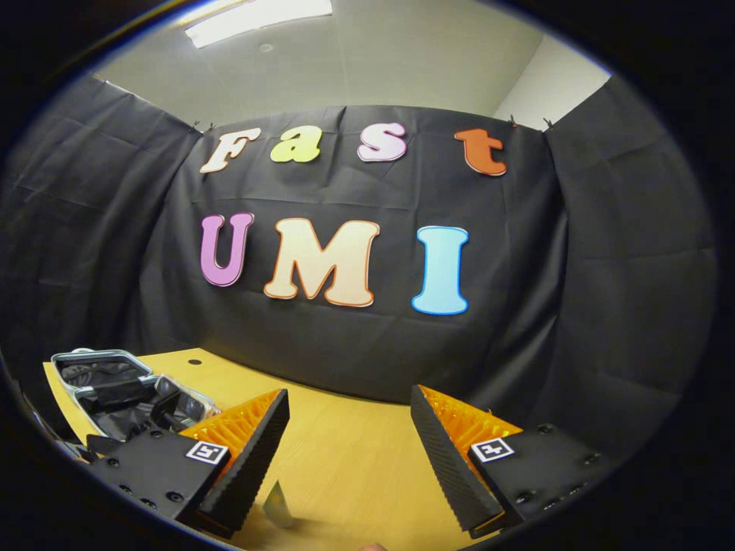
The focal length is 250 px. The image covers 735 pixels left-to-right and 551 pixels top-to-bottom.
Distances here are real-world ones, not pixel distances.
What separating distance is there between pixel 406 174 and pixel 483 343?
70.0 cm

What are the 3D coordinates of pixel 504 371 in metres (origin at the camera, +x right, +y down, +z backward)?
(0.485, 0.371, -0.691)

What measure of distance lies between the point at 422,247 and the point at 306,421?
0.67 meters

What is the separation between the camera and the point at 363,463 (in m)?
0.37

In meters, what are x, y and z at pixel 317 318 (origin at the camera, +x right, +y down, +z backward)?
(-0.157, 0.155, -0.747)

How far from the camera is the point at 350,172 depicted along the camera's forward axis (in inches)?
32.39

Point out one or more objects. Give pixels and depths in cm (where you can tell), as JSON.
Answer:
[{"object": "table", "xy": [352, 460], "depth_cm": 37.6}, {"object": "open suitcase", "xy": [123, 386]}]

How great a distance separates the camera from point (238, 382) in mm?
649

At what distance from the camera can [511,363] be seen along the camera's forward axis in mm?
692

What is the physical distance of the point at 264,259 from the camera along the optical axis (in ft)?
2.59

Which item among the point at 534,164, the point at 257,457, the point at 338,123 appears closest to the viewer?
the point at 257,457

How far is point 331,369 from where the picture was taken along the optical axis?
72.5 centimetres

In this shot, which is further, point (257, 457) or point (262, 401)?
point (262, 401)

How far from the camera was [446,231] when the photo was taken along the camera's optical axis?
2.450ft

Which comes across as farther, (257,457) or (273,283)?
(273,283)

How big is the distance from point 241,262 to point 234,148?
70.4 cm

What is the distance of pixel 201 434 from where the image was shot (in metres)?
0.07

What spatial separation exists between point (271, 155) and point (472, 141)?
0.83 meters
